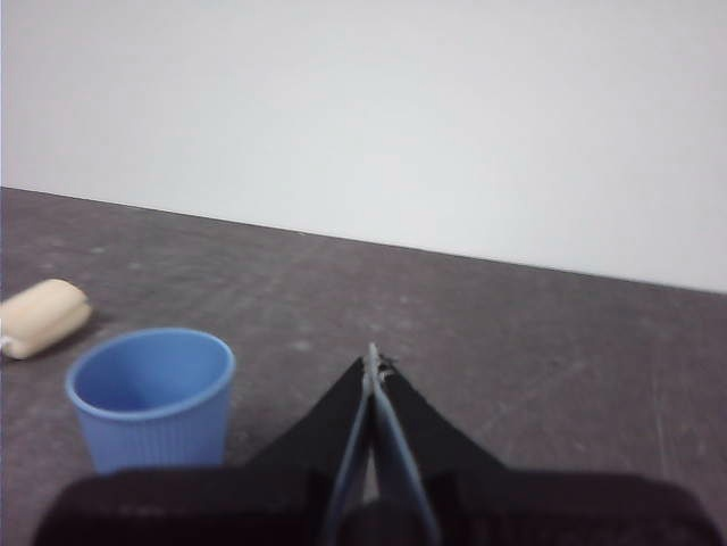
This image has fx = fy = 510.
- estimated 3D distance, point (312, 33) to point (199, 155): 25.9 cm
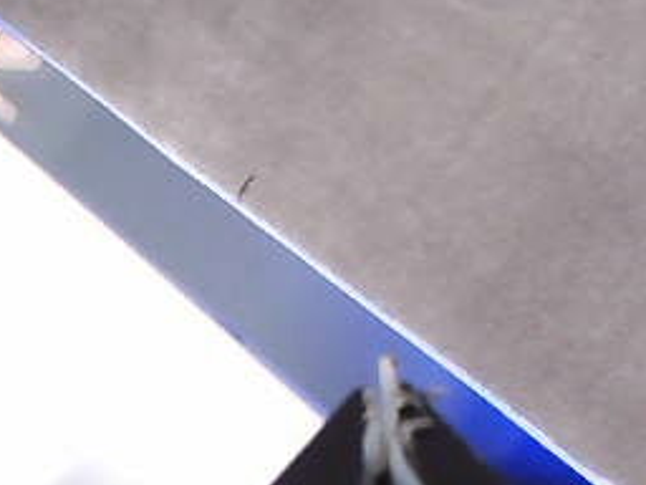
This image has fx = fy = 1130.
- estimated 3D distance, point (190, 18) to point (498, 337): 21.4 cm
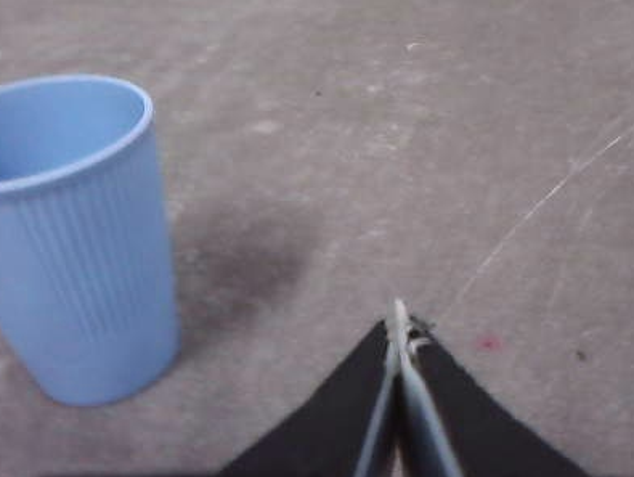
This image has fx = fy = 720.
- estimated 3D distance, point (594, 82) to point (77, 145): 34.5 cm
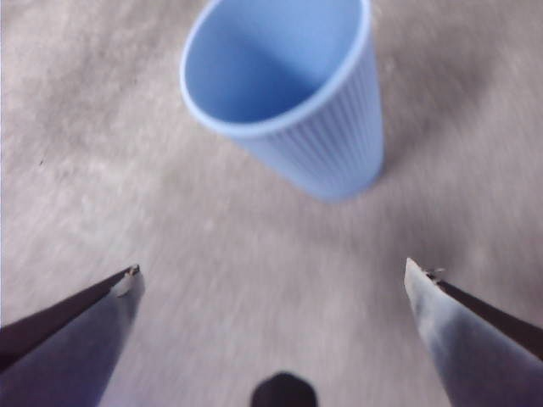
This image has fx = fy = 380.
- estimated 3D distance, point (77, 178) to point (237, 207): 16.7 cm
